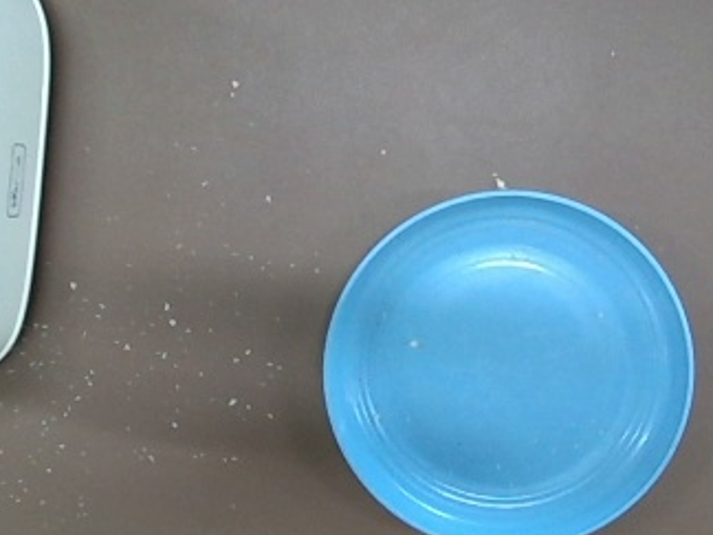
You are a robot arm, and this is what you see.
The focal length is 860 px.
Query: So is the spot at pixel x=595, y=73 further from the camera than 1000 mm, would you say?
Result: no
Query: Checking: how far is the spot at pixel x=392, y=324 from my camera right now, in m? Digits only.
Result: 0.472
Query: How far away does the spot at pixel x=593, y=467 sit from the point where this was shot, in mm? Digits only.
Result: 472
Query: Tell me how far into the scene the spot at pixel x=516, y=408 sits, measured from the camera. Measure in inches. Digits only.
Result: 18.7
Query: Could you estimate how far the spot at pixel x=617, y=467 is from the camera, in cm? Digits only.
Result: 46.7
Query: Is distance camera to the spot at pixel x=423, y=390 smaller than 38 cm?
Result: no
